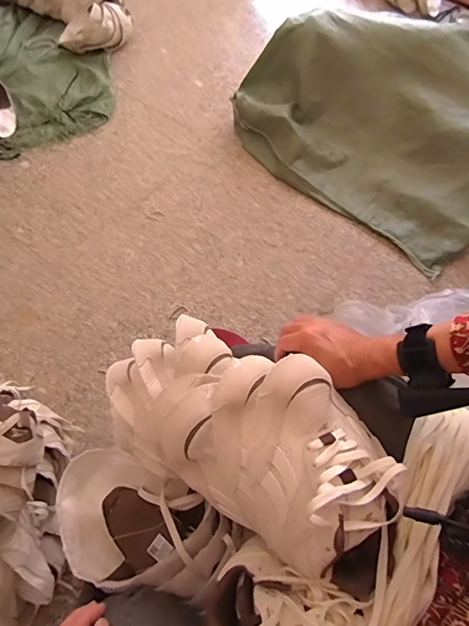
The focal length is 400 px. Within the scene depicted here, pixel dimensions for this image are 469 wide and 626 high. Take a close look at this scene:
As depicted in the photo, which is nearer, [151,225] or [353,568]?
[353,568]

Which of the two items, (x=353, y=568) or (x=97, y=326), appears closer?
(x=353, y=568)

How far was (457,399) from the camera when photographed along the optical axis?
40.2 centimetres

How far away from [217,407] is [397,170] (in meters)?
0.955

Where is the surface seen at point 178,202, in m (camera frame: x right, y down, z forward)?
(-0.157, -0.312, 1.140)

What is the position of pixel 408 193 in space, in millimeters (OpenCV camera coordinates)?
(469, -321, 1089)

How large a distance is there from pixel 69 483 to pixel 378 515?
36.6 cm

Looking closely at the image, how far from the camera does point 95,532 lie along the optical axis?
0.496 metres

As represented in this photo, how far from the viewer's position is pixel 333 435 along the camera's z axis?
392 millimetres

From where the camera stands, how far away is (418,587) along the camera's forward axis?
0.367 meters

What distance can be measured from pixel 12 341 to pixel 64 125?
70.1cm

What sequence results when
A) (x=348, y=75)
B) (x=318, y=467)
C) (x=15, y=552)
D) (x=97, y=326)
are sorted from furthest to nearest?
1. (x=348, y=75)
2. (x=97, y=326)
3. (x=15, y=552)
4. (x=318, y=467)

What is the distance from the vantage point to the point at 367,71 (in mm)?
1088

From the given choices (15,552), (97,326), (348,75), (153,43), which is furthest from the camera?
(153,43)

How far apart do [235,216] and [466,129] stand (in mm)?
614

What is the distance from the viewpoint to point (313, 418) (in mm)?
392

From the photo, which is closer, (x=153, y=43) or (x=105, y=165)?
(x=105, y=165)

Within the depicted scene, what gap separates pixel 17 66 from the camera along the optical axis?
133.8 cm

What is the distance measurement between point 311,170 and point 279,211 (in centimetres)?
14.4

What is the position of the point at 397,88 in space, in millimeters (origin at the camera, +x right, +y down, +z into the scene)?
(435, -598, 1075)

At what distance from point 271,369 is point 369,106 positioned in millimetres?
996

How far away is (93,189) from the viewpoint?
115.3cm

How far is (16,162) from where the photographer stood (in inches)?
47.74
